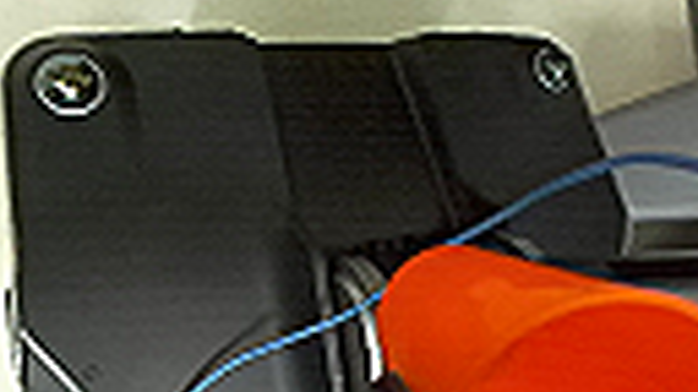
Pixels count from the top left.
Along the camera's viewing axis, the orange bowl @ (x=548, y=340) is 7 in out.
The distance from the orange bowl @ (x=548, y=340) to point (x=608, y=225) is 19 in.
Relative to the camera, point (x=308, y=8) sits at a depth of 33 in.
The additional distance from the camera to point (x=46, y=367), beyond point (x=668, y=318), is 8 in.
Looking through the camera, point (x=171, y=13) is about 29 in away.
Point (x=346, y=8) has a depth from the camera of 34 in.
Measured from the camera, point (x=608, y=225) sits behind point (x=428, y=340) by 18 in.
